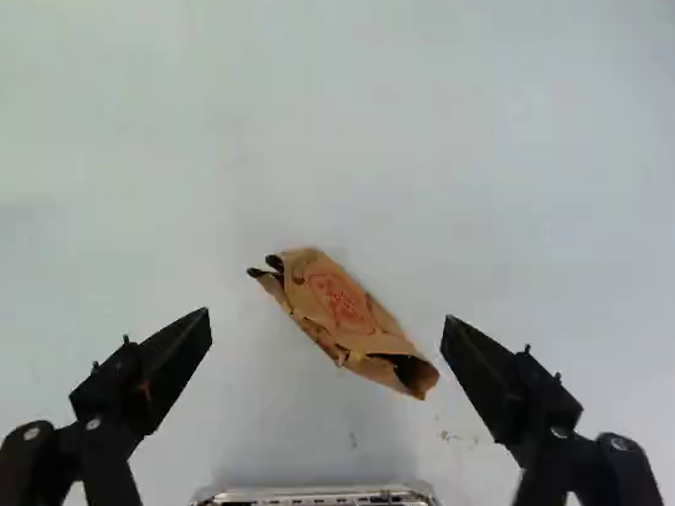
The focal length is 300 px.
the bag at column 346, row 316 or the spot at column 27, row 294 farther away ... The spot at column 27, row 294.
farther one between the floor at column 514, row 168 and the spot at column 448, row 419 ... The floor at column 514, row 168.
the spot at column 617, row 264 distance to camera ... 93.8 cm.
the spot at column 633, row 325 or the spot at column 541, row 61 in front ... The spot at column 633, row 325.
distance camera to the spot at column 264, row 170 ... 95.2 cm.
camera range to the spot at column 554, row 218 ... 95.7 cm.
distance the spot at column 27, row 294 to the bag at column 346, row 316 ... 96.9 cm.
